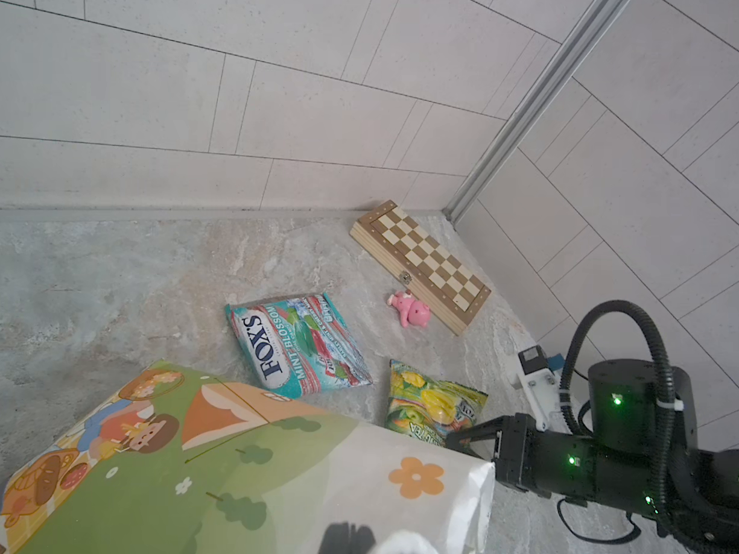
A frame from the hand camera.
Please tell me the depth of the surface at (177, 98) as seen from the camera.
Roughly 47.3 centimetres

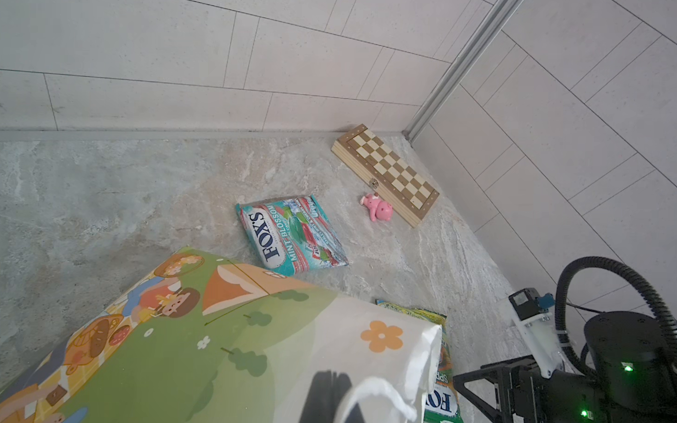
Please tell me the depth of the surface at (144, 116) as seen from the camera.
Roughly 50.1 centimetres

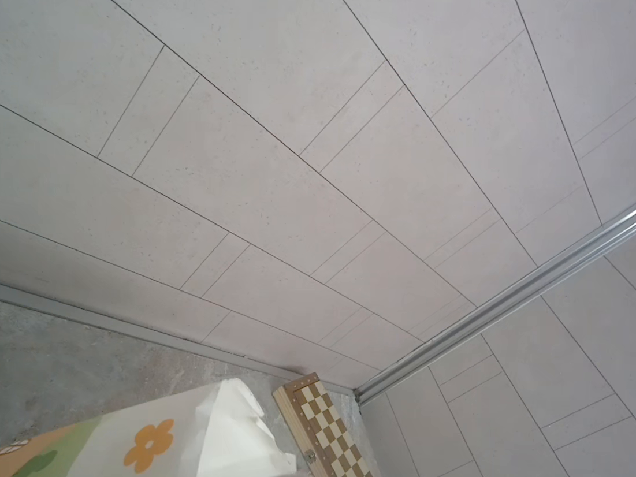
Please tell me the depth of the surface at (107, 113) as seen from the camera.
Roughly 37.7 centimetres

